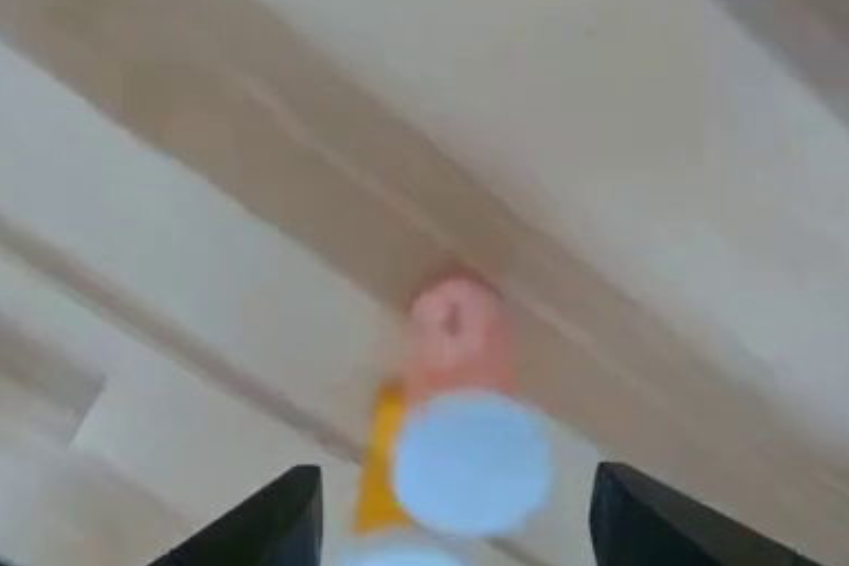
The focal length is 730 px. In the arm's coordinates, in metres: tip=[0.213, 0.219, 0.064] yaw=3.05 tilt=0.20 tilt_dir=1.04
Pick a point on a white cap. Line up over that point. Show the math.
White cap: at (469, 447)
Where the gripper would land: (464, 400)
Error right in the image: about 0.002 m
Error up in the image: about -0.010 m
Image right, in the arm's axes = (cos(yaw), sin(yaw)) = (cos(3.05), sin(3.05)) = (-0.996, 0.091)
Image up, in the arm's axes = (-sin(yaw), cos(yaw)) = (-0.091, -0.996)
Move = error right * image right + error up * image up = 0.002 * (-0.996, 0.091) + (-0.010) * (-0.091, -0.996) = (-0.001, 0.010) m
New position = tip + move = (0.213, 0.219) + (-0.001, 0.010) = (0.212, 0.229) m
Distance to move = sqrt((-0.001)^2 + 0.010^2) = 0.010 m
Already lined up (within 0.02 m)? 0.010 < 0.02, so yes
